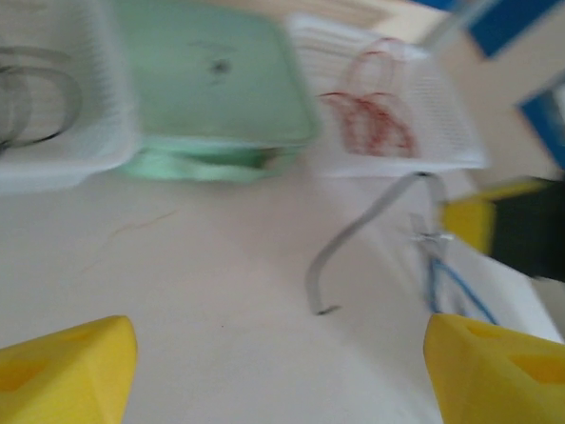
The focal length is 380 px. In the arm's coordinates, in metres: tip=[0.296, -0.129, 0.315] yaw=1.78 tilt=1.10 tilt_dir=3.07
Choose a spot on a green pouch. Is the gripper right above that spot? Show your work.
Green pouch: pixel (227, 114)
Going straight down, the gripper lands at: (114, 410)
Gap right in the picture ≈ 0.047 m
Gap up in the picture ≈ 0.284 m
Picture right, in the arm's axes = (cos(yaw), sin(yaw)) = (cos(1.78), sin(1.78)) = (-0.208, 0.978)
Picture up, in the arm's axes = (-sin(yaw), cos(yaw)) = (-0.978, -0.208)
Move = gap right × picture right + gap up × picture up = 0.047 × (-0.208, 0.978) + 0.284 × (-0.978, -0.208) = (-0.288, -0.013) m
Goal = tip + move = (0.296, -0.129) + (-0.288, -0.013) = (0.008, -0.142) m
Distance to move = √((-0.288)² + (-0.013)²) = 0.288 m
Lined up (within 0.02 m)? 0.288 ≥ 0.02, so no
